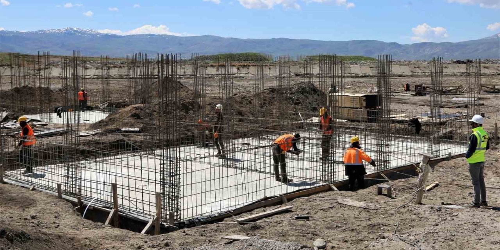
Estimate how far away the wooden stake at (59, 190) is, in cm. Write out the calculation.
Edges: (59, 183), (60, 198)
Actual size ≈ 28.2 cm
Size in pixels = sqrt((60 - 59)^2 + (198 - 183)^2) = 15 px
Focal length ≈ 490 px
Distance from the camera = focal length * actual size / size in pixels = 490 * 28.2 / 15 = 921.2 cm
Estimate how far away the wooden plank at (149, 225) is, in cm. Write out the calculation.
Edges: (156, 216), (142, 233)
Actual size ≈ 34.3 cm
Size in pixels = sqrt((156 - 142)^2 + (233 - 216)^2) = 22 px
Distance from the camera = focal length * actual size / size in pixels = 490 * 34.3 / 22 = 764.0 cm
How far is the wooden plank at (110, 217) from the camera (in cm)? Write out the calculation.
Edges: (114, 209), (106, 225)
Actual size ≈ 29.3 cm
Size in pixels = sqrt((114 - 106)^2 + (225 - 209)^2) = 18 px
Distance from the camera = focal length * actual size / size in pixels = 490 * 29.3 / 18 = 797.6 cm
